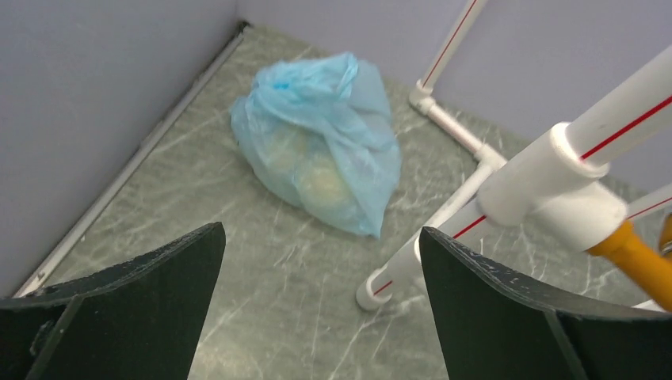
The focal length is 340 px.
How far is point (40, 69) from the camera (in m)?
0.295
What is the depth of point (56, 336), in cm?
6.1
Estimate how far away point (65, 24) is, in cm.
30.3
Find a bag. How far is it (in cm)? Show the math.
Position in the image: (326, 135)
Endpoints: (304, 60), (327, 224)
Size in the image = sqrt((327 - 304)^2 + (224 - 60)^2) = 166 px
True size: about 20.1 cm
Distance = focal length * true size / size in the image = 340 * 20.1 / 166 = 41.2 cm
